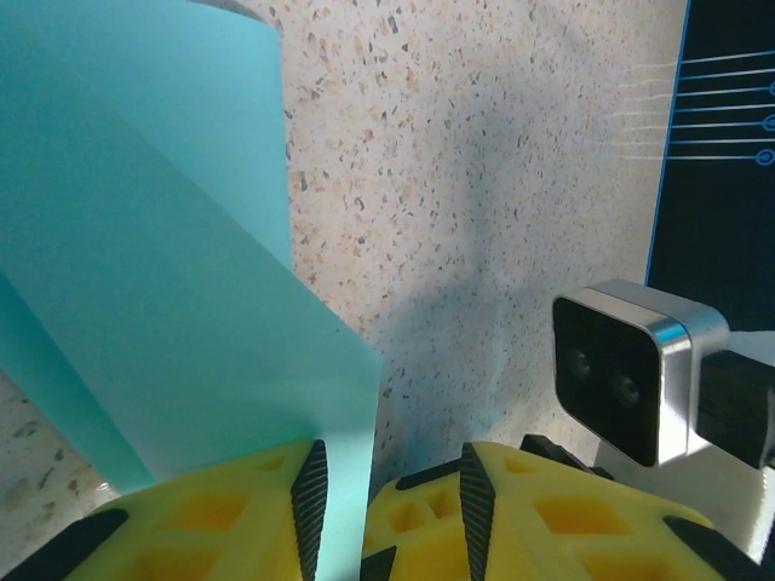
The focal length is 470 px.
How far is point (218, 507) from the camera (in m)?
0.07
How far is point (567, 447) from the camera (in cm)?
37.4
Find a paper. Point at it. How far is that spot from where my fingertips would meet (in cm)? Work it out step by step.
Where the fingertips would meet: pixel (393, 463), depth: about 9.3 cm
Paper: pixel (200, 345), depth: about 9.4 cm
Forward = object depth - fingertip depth = 9.4 - 9.3 = 0.1 cm
Right of the fingertips: about -3.9 cm
Down from the fingertips: about -2.3 cm
Total distance = sqrt(forward^2 + right^2 + down^2) = sqrt(0.1^2 + (-3.9)^2 + (-2.3)^2) = 4.5 cm
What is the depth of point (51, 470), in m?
0.08
